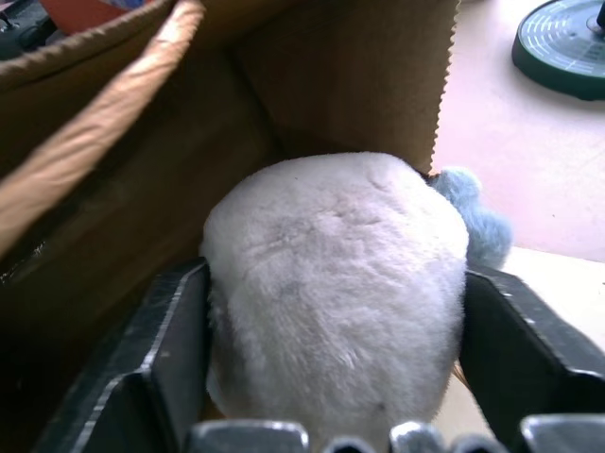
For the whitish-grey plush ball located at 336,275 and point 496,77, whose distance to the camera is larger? Point 496,77.
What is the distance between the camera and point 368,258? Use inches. 3.0 in.
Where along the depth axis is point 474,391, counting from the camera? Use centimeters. 8.2 cm.
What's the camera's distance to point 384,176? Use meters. 0.091 m.
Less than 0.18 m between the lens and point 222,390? Yes.
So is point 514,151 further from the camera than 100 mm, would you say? Yes.
